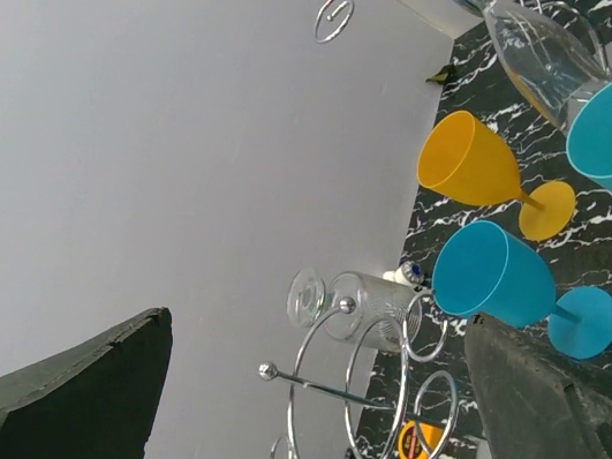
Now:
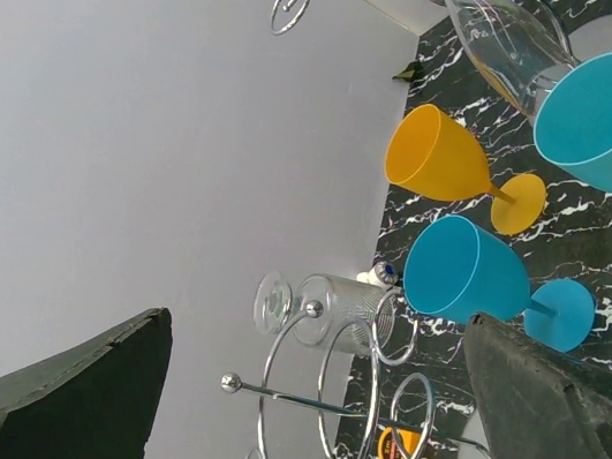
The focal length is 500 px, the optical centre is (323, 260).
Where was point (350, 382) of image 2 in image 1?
[373, 377]
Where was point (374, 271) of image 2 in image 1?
[400, 270]
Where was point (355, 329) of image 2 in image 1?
[383, 326]
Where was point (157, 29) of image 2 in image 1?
[200, 28]
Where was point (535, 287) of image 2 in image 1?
[560, 293]
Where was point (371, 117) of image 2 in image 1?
[403, 118]
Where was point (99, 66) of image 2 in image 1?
[145, 63]
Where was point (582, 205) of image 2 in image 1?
[611, 215]
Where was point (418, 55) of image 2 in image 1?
[453, 58]
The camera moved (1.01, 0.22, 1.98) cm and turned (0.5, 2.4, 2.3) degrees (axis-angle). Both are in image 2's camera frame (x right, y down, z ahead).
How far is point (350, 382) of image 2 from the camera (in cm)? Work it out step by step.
Match in image 1: (373, 377)
Lens distortion: small
With the camera's turn undone = (373, 377) rotated by (-0.5, -2.4, -2.3) degrees = (357, 380)
Parallax in x = 357 - 350 = 7 px, too small to triangulate
Estimated depth ≈ 73.7 cm
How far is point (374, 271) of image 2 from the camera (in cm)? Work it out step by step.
Match in image 1: (400, 270)
Lens distortion: small
With the camera's turn undone = (400, 270) rotated by (-0.5, -2.4, -2.3) degrees = (379, 272)
Parallax in x = 379 - 374 = 5 px, too small to triangulate
Estimated depth ≈ 72.2 cm
